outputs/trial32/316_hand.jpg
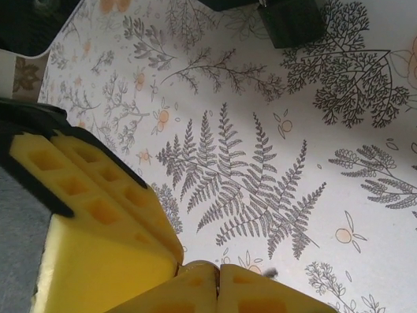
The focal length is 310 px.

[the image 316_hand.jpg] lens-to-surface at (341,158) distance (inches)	7
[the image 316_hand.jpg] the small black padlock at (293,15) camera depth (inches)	7
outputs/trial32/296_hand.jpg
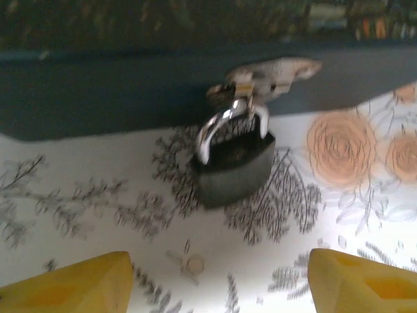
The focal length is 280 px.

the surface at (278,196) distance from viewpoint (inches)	5
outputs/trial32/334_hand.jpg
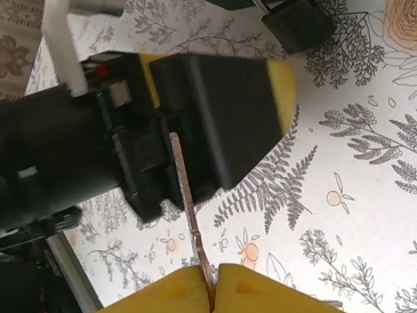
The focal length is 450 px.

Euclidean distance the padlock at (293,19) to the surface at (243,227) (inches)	5
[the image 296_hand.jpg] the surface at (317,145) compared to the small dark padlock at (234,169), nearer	small dark padlock at (234,169)
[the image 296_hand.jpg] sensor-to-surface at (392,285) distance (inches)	3
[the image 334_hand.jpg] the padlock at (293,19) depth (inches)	9
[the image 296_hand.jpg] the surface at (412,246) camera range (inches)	5
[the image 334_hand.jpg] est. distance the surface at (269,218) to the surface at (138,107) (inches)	5
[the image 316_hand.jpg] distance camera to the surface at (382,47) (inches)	6
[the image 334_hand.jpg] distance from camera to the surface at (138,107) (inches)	7
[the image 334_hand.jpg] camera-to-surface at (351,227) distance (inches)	9
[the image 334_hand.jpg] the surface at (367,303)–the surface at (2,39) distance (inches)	25
